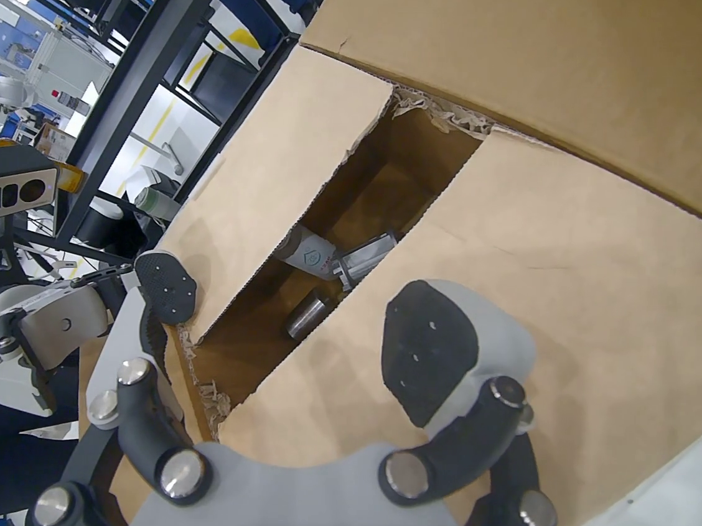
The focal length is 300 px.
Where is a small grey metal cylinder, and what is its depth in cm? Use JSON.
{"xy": [307, 316], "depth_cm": 31.4}
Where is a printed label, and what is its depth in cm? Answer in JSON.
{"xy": [308, 255], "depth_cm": 26.2}
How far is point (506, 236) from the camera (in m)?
0.10
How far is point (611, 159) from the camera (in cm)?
9.4
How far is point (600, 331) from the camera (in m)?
0.08
